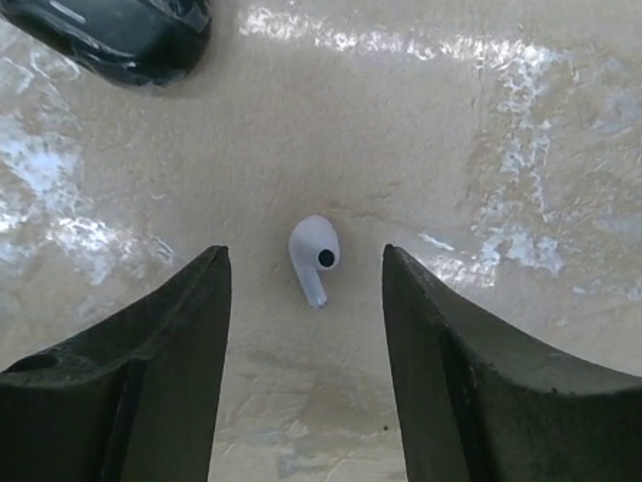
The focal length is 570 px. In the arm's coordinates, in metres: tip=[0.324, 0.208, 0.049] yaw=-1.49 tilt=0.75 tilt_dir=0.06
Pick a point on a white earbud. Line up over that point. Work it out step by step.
White earbud: at (314, 247)
Spot straight below the gripper: (304, 233)
Error right in the picture ≈ 0.004 m
Error up in the picture ≈ -0.004 m
Picture right, in the arm's axes = (cos(yaw), sin(yaw)) = (cos(-1.49), sin(-1.49)) = (0.081, -0.997)
Picture up, in the arm's axes = (-sin(yaw), cos(yaw)) = (0.997, 0.081)
Move = error right × picture right + error up × picture up = 0.004 × (0.081, -0.997) + (-0.004) × (0.997, 0.081) = (-0.004, -0.004) m
New position = tip + move = (0.324, 0.208) + (-0.004, -0.004) = (0.320, 0.204) m
Distance to move = √((-0.004)² + (-0.004)²) = 0.006 m
Already lined up (within 0.02 m)? 0.006 < 0.02, so yes
